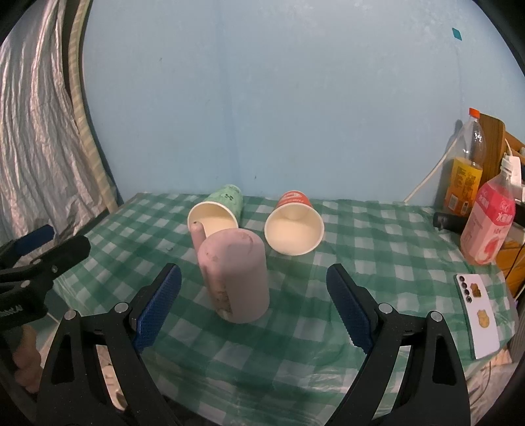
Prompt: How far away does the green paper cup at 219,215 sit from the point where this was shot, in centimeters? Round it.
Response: 36cm

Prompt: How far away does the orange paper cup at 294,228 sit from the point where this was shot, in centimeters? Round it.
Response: 33cm

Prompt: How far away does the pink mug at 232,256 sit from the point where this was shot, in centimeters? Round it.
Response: 18cm

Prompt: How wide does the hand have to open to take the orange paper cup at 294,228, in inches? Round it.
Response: 3in

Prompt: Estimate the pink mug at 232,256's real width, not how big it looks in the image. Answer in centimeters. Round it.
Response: 6cm

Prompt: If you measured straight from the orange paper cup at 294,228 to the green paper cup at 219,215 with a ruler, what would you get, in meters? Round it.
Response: 0.13m

